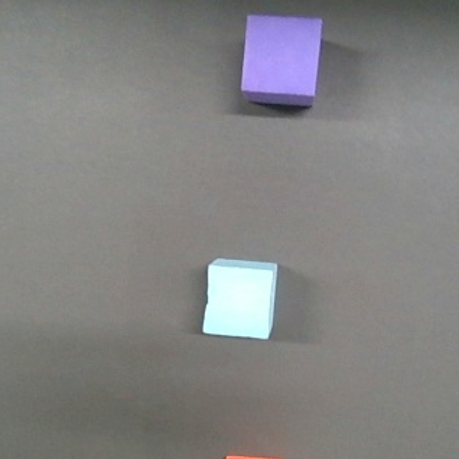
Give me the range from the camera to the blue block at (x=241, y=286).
19.2 in
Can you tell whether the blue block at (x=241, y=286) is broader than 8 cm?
No
